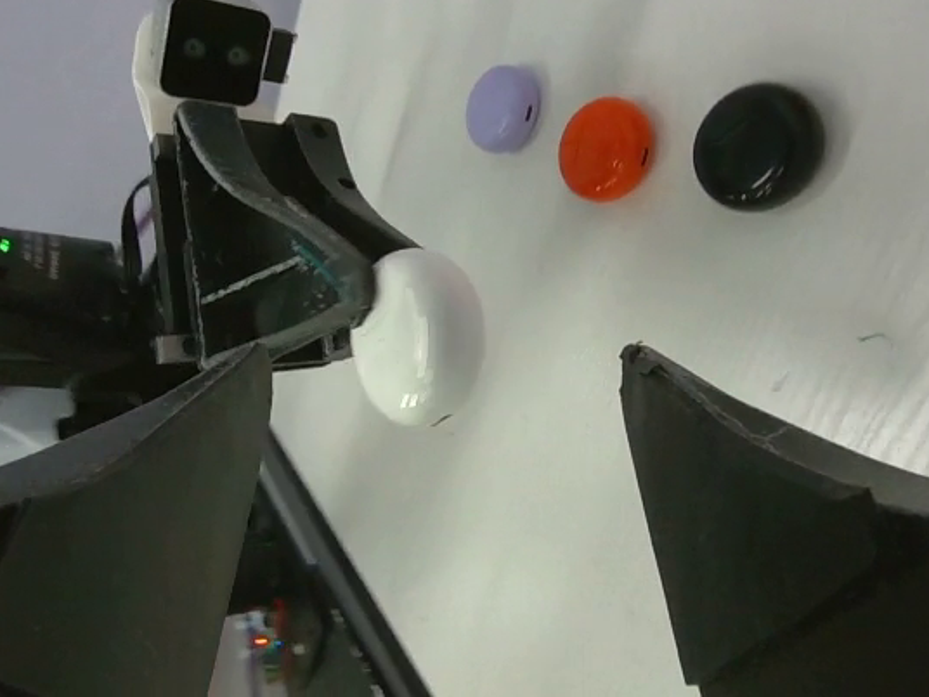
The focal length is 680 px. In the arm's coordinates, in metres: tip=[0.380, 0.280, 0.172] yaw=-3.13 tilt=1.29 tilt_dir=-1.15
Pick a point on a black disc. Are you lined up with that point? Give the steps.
Black disc: at (760, 141)
Where the gripper would land if it went straight down: (803, 380)
Error right in the image ≈ 0.003 m
Error up in the image ≈ 0.085 m
Image right, in the arm's axes = (cos(yaw), sin(yaw)) = (cos(-3.13), sin(-3.13)) = (-1.000, -0.012)
Image up, in the arm's axes = (-sin(yaw), cos(yaw)) = (0.012, -1.000)
Move = error right * image right + error up * image up = 0.003 * (-1.000, -0.012) + 0.085 * (0.012, -1.000) = (-0.002, -0.085) m
Target = tip + move = (0.380, 0.280) + (-0.002, -0.085) = (0.378, 0.195) m
Distance to move = sqrt((-0.002)^2 + (-0.085)^2) = 0.085 m
Lined up (within 0.02 m)? 0.085 >= 0.02, so no
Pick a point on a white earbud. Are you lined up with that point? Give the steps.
White earbud: at (416, 349)
Where the gripper would land if it went straight down: (803, 380)
Error right in the image ≈ -0.021 m
Error up in the image ≈ 0.004 m
Image right, in the arm's axes = (cos(yaw), sin(yaw)) = (cos(-3.13), sin(-3.13)) = (-1.000, -0.012)
Image up, in the arm's axes = (-sin(yaw), cos(yaw)) = (0.012, -1.000)
Move = error right * image right + error up * image up = -0.021 * (-1.000, -0.012) + 0.004 * (0.012, -1.000) = (0.021, -0.004) m
Target = tip + move = (0.380, 0.280) + (0.021, -0.004) = (0.401, 0.276) m
Distance to move = sqrt(0.021^2 + (-0.004)^2) = 0.021 m
Lined up (within 0.02 m)? 0.021 >= 0.02, so no
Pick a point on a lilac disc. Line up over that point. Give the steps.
Lilac disc: at (501, 108)
Where the gripper would land if it went straight down: (803, 380)
Error right in the image ≈ -0.139 m
Error up in the image ≈ 0.152 m
Image right, in the arm's axes = (cos(yaw), sin(yaw)) = (cos(-3.13), sin(-3.13)) = (-1.000, -0.012)
Image up, in the arm's axes = (-sin(yaw), cos(yaw)) = (0.012, -1.000)
Move = error right * image right + error up * image up = -0.139 * (-1.000, -0.012) + 0.152 * (0.012, -1.000) = (0.141, -0.150) m
Target = tip + move = (0.380, 0.280) + (0.141, -0.150) = (0.521, 0.130) m
Distance to move = sqrt(0.141^2 + (-0.150)^2) = 0.206 m
Lined up to begin with (within 0.02 m)? 0.206 >= 0.02, so no
